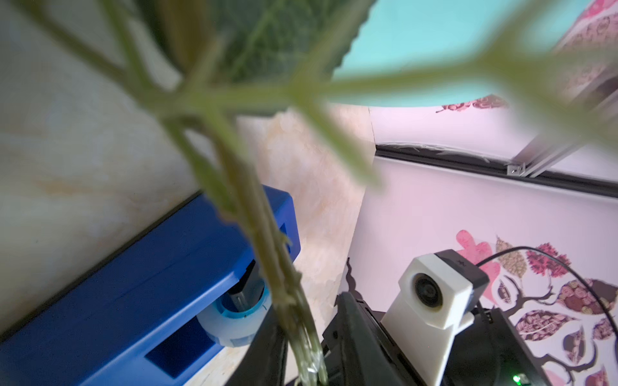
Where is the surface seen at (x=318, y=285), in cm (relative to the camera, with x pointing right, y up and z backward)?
(1.6, -20.2, -47.0)

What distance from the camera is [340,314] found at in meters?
0.085

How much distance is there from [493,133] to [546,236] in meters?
0.294

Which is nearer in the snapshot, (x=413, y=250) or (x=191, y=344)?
(x=191, y=344)

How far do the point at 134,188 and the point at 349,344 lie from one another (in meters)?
0.129

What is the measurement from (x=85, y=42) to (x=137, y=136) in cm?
4.0

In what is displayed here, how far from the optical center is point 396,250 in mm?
691

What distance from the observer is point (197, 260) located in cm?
11.1

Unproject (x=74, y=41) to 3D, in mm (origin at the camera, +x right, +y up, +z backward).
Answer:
(-95, 55, -86)

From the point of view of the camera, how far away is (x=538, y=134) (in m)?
0.516

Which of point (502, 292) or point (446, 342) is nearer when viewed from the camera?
point (446, 342)

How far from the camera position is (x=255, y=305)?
0.124 m

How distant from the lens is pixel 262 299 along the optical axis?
0.128 metres

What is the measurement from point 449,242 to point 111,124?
0.769 metres

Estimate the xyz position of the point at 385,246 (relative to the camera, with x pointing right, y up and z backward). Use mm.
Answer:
(244, -184, -705)

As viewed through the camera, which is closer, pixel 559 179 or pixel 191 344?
pixel 191 344

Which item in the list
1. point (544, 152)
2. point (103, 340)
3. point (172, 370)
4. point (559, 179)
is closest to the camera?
point (103, 340)

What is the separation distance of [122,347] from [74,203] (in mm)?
63

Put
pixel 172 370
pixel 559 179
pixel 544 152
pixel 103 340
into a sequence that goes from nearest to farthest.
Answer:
pixel 103 340 → pixel 172 370 → pixel 544 152 → pixel 559 179

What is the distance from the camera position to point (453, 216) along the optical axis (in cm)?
66.5

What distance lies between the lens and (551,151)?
49.5cm

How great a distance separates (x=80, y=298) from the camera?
99 mm

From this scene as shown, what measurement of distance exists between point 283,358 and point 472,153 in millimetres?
795
